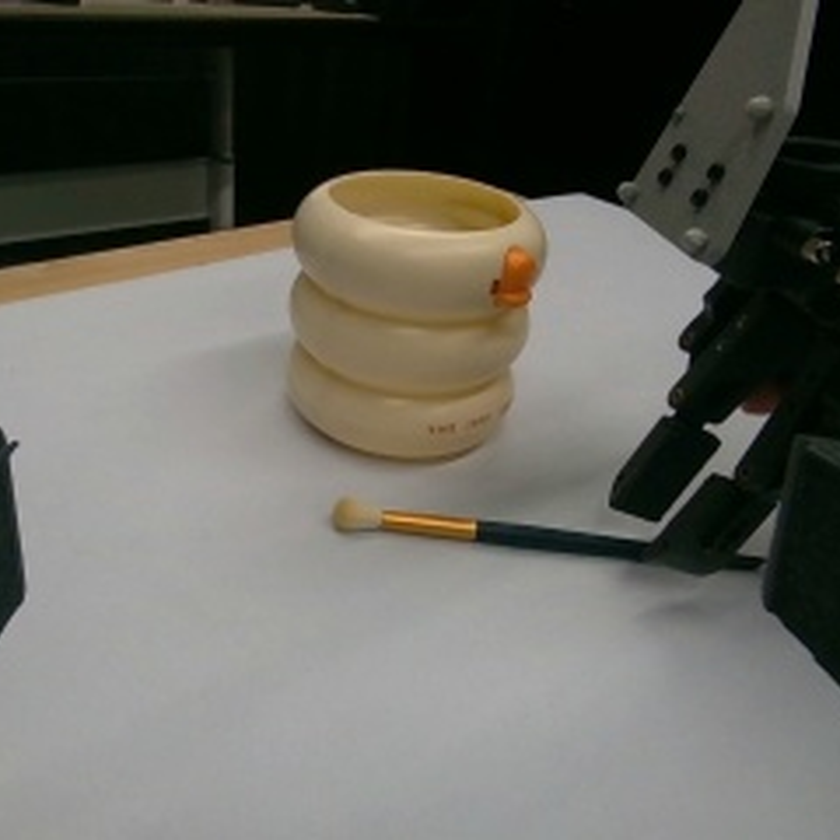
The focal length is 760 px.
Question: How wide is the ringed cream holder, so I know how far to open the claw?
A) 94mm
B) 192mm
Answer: A

